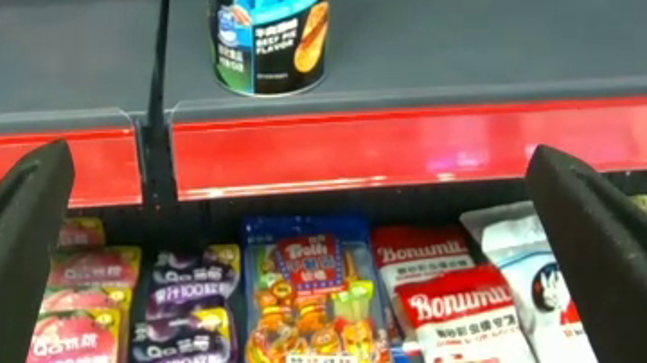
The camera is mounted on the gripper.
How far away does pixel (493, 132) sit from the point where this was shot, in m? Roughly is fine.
It's 0.31 m away.
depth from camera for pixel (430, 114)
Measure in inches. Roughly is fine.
12 in or so.
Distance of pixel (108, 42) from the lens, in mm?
Looks like 349 mm.
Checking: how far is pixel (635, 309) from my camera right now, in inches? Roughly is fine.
About 4 in.
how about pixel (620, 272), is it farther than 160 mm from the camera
no
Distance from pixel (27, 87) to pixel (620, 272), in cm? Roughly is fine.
approx 30 cm
